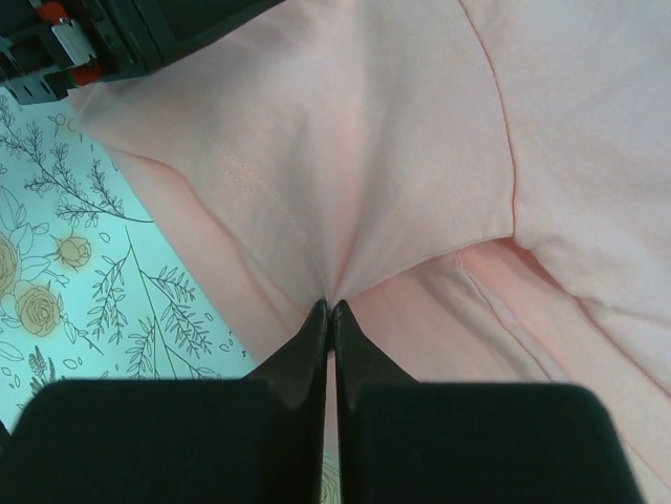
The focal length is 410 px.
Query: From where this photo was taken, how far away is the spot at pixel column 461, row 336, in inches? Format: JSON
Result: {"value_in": 6.8}
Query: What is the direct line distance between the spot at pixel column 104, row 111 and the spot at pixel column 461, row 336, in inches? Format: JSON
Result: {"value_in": 7.8}
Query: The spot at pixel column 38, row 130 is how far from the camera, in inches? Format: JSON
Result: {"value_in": 8.7}
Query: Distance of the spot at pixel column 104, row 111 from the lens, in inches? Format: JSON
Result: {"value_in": 7.9}
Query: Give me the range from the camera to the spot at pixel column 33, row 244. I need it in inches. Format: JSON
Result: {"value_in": 8.7}
